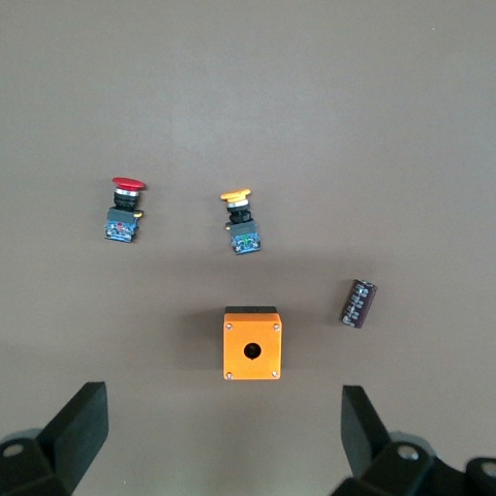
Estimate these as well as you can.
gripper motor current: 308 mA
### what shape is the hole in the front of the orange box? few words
Round, a circle

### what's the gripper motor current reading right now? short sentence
The gripper motor current is 308 mA.

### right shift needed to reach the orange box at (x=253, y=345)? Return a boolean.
true

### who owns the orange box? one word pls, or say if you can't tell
Unknown

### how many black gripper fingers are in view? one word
Two

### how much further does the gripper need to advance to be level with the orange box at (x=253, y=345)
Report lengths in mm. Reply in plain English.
The orange box at (x=253, y=345) is 343 mm ahead.

